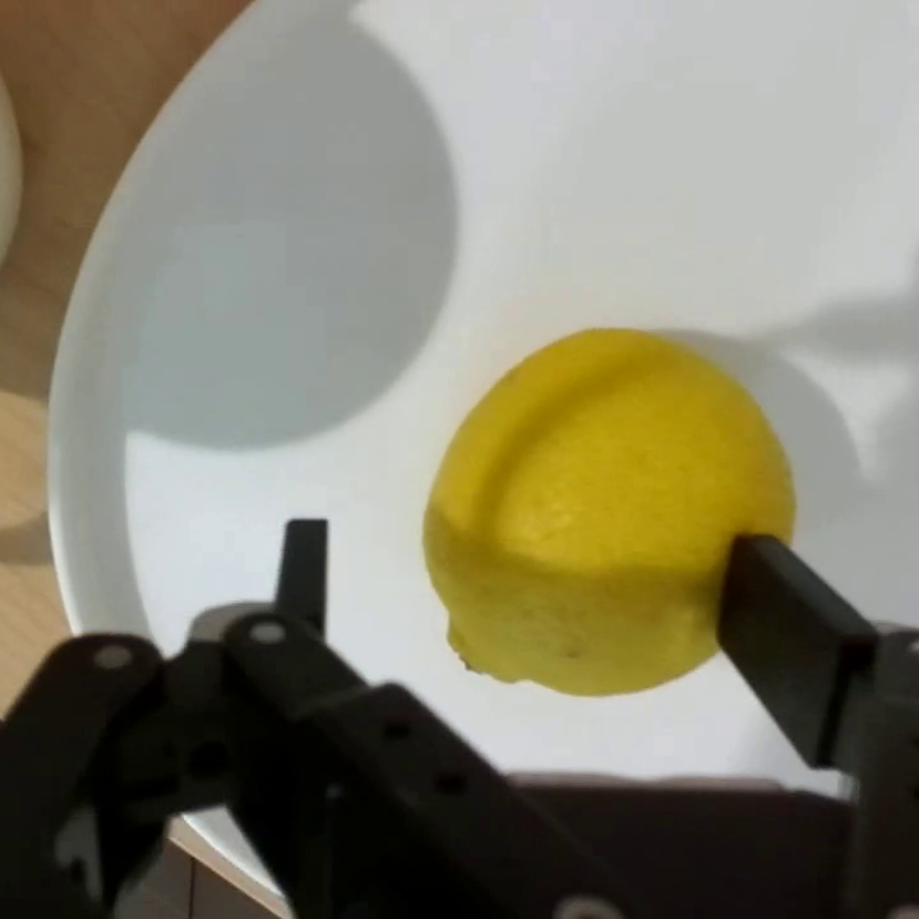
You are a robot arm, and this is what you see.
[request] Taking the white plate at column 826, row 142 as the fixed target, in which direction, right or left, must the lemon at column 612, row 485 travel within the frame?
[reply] Right.
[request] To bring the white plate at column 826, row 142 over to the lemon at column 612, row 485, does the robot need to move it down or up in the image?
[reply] Down.
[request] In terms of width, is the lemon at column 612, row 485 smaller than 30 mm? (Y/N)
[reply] N.
